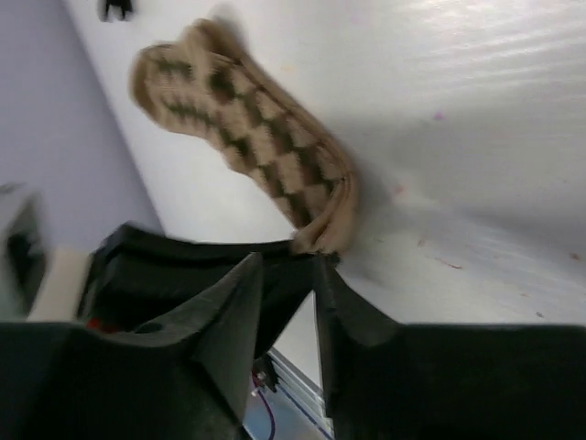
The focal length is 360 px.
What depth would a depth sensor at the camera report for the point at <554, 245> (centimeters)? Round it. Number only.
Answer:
12
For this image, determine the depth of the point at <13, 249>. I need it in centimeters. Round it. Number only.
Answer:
14
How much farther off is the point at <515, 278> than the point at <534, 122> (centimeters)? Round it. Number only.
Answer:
3
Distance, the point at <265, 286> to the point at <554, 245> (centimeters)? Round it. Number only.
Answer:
14
